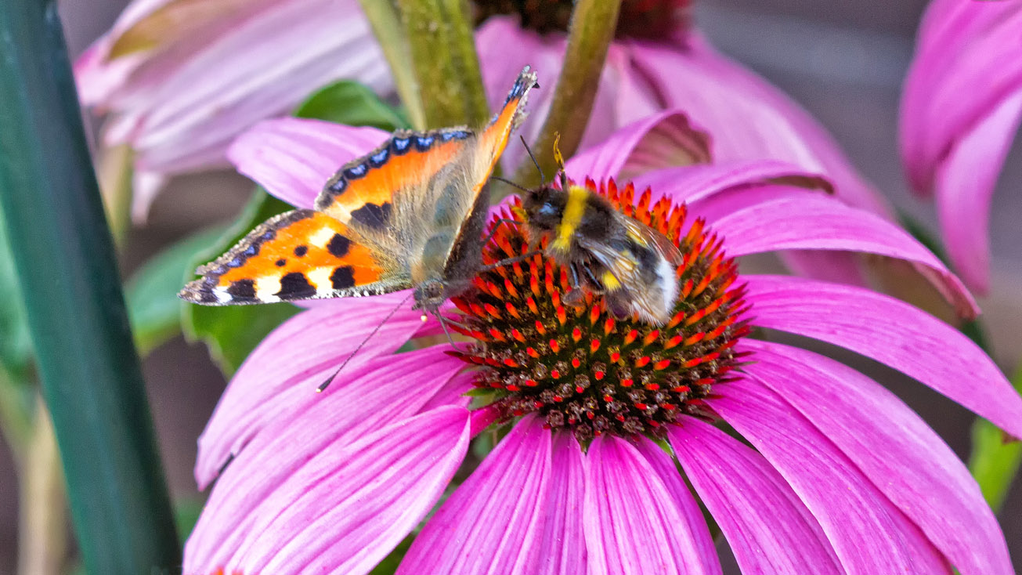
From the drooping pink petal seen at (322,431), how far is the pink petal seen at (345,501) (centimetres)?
1.2 centimetres.
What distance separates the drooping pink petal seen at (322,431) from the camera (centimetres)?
12.4 centimetres.
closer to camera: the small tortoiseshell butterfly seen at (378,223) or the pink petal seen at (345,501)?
The pink petal.
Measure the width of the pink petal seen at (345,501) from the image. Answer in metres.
0.015 metres.
